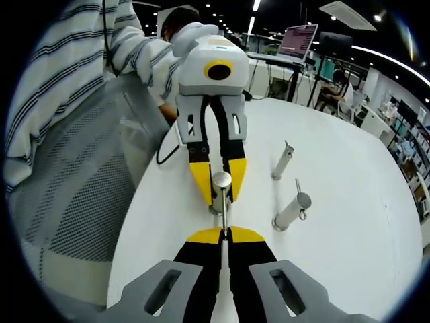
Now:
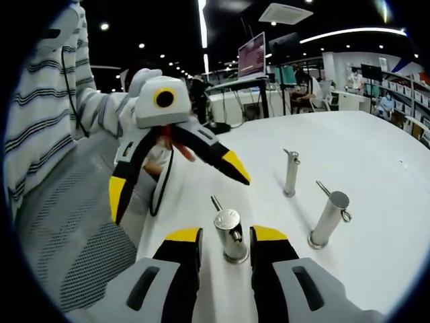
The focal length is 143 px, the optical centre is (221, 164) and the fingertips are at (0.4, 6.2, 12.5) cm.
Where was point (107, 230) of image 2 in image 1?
[116, 162]
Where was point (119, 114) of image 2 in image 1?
[154, 64]
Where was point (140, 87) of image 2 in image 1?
[189, 48]
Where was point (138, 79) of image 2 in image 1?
[187, 36]
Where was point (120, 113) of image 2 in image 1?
[155, 64]
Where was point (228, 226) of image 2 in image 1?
[221, 184]
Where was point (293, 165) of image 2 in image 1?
[286, 157]
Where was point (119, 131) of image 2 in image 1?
[150, 81]
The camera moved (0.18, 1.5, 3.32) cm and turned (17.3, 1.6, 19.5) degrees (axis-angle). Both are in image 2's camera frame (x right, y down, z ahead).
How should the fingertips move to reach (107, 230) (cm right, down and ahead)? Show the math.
Match in image 1: (116, 162)
Lens distortion: too large to triangulate
Estimated depth ≈ 14.1 cm
Right of the camera ≈ -16.5 cm
Down from the camera ≈ 9.5 cm
Offset = (right, down, depth) - fingertips = (-16.5, 9.5, 14.1) - (0.4, 6.2, 12.5) = (-16.9, 3.3, 1.6) cm
If I closed now, would that point be between the fingertips? no
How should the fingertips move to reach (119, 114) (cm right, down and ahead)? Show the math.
Match in image 1: (154, 64)
Lens distortion: too large to triangulate
Estimated depth ≈ 20.8 cm
Right of the camera ≈ -19.3 cm
Down from the camera ≈ -9.6 cm
Offset = (right, down, depth) - fingertips = (-19.3, -9.6, 20.8) - (0.4, 6.2, 12.5) = (-19.7, -15.8, 8.3) cm
If I closed now, would that point be between the fingertips? no
